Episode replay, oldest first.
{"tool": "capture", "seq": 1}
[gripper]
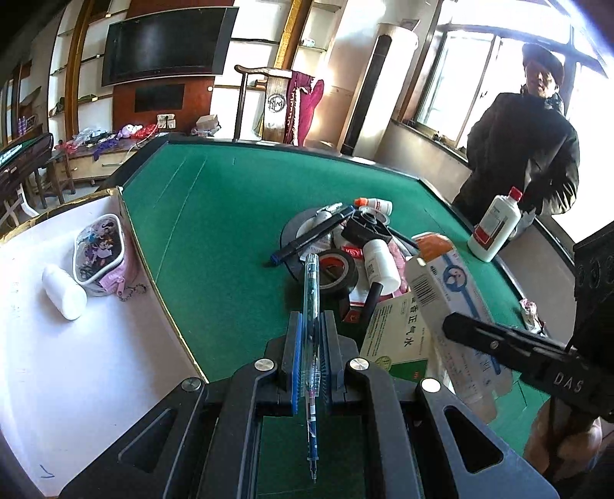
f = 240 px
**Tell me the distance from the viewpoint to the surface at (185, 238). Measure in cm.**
roughly 28.4cm

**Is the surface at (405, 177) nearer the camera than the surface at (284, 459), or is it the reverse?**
the surface at (284, 459)

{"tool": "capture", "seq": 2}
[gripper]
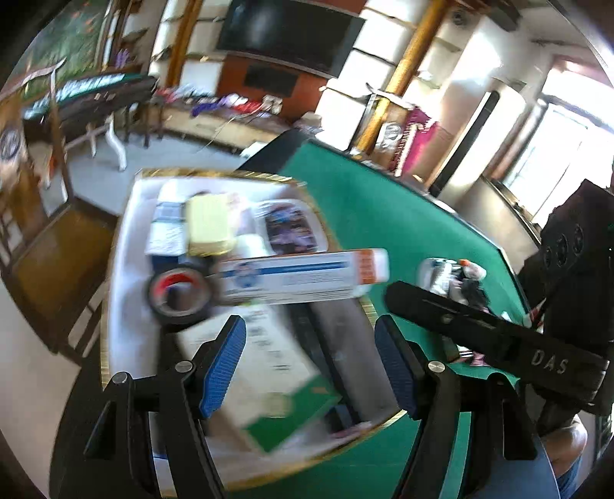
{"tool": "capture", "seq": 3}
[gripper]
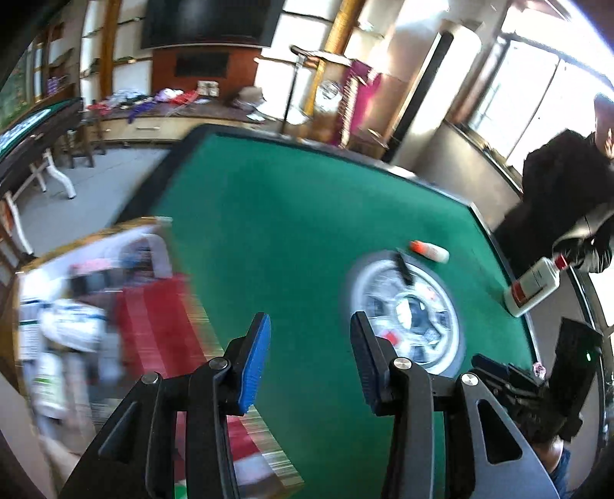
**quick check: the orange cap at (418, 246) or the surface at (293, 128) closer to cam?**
the orange cap at (418, 246)

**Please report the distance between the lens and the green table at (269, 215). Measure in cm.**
roughly 34.8cm

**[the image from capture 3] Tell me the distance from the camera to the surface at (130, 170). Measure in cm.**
roughly 130.6cm

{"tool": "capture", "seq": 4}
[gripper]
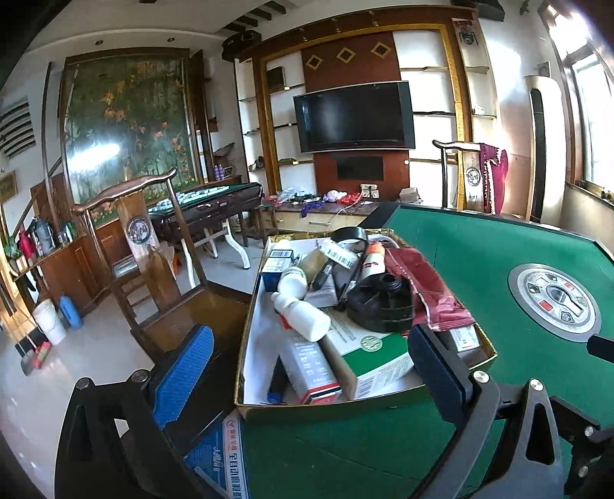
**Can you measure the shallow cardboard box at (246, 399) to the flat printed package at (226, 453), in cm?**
roughly 5.4cm

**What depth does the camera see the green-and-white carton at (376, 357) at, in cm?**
roughly 16.2cm

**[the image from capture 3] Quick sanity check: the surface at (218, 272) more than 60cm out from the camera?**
nope

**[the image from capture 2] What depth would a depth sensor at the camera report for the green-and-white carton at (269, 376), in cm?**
roughly 14.1cm

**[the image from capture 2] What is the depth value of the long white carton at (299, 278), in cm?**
roughly 18.0cm

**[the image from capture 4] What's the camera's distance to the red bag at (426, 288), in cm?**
roughly 21.5cm

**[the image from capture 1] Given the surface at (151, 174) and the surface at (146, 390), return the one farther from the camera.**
the surface at (151, 174)

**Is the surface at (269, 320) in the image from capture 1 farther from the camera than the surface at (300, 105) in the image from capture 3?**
nope

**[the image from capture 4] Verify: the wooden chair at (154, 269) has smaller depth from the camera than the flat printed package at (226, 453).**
nope

